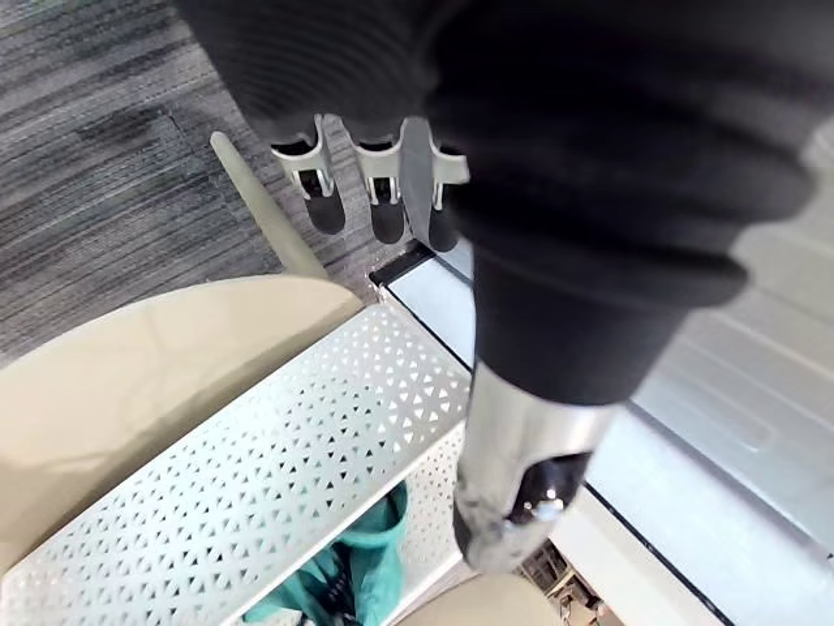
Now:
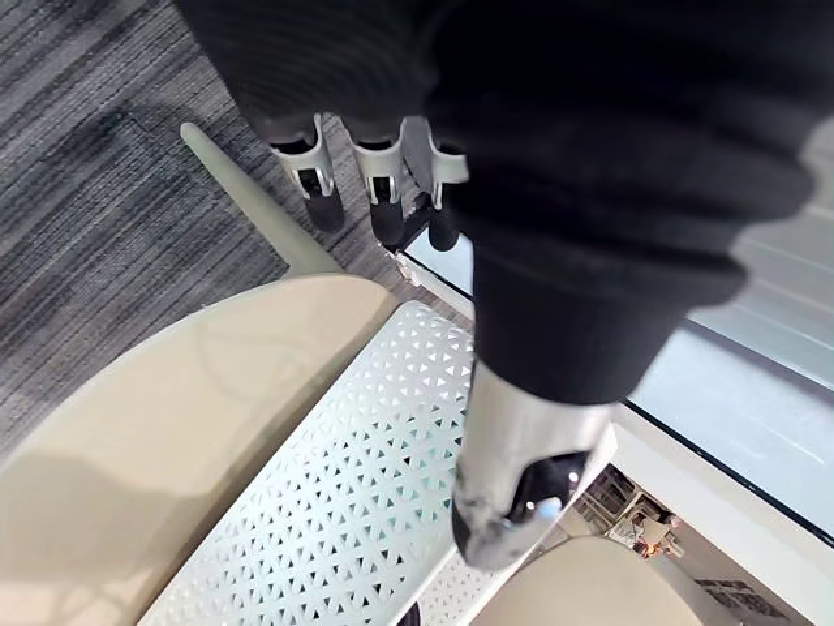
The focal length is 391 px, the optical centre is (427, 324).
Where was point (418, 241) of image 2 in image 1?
[402, 280]
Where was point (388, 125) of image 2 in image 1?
on the gripper
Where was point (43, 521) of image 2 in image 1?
[14, 432]
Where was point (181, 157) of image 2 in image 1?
[205, 159]
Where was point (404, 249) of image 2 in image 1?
[387, 284]
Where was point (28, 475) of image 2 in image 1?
[18, 385]
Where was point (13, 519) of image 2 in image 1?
out of view
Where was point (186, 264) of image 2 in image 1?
[181, 252]
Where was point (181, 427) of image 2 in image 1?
[159, 378]
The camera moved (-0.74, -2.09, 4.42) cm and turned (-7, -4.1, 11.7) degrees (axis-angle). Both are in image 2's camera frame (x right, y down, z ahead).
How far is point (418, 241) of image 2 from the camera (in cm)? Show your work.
Same point in image 1: (402, 280)
Lens distortion: small
With the camera's turn undone = (402, 280) rotated by (7, 4.1, -11.7) degrees = (416, 235)
Shift in y = 235 - 241 = -6 px, too small to triangulate
Depth: about 71.8 cm
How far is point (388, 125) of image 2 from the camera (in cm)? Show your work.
Same point in image 1: it moves with the camera, so can't triangulate
Depth: about 10.6 cm
